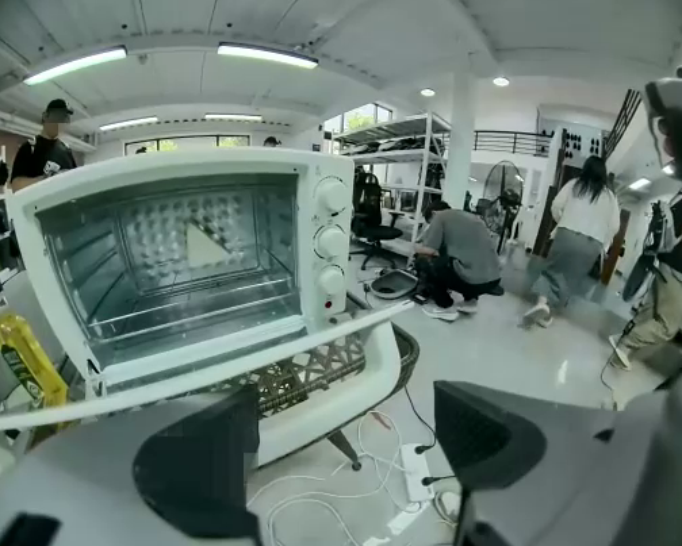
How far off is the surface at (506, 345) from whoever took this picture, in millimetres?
About 1186 mm
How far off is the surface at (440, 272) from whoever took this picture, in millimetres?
About 1433 mm
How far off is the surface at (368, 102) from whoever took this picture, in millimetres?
About 3494 mm
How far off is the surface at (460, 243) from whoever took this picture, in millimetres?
About 1332 mm
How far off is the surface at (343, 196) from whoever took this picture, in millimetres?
About 261 mm
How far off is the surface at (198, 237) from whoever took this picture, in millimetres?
About 336 mm
